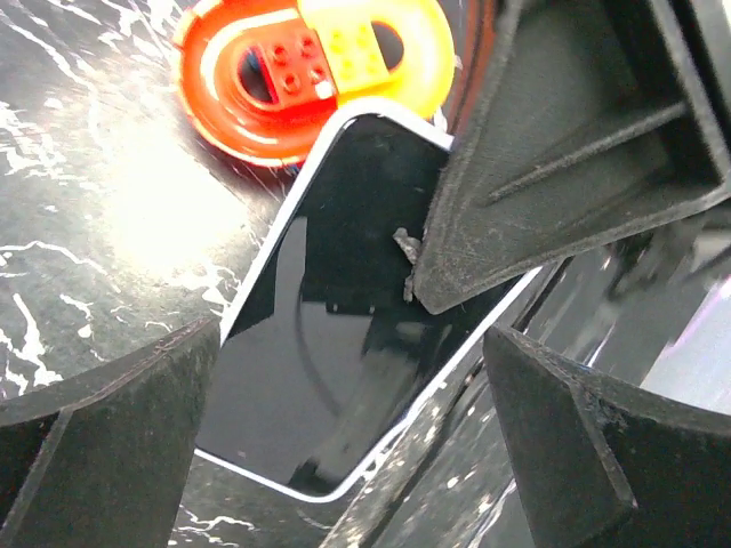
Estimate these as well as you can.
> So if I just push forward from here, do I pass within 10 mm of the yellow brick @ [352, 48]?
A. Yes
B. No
B.
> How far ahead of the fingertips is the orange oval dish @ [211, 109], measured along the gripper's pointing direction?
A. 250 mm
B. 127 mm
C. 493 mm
B.
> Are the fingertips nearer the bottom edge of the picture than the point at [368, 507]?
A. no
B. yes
A.
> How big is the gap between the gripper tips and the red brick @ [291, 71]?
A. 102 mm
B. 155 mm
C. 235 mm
B.
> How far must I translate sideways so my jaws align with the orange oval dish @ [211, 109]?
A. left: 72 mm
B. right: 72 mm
A.
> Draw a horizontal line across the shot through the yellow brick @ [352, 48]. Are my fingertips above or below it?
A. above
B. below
B.
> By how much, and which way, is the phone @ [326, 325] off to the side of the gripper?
left: 8 mm
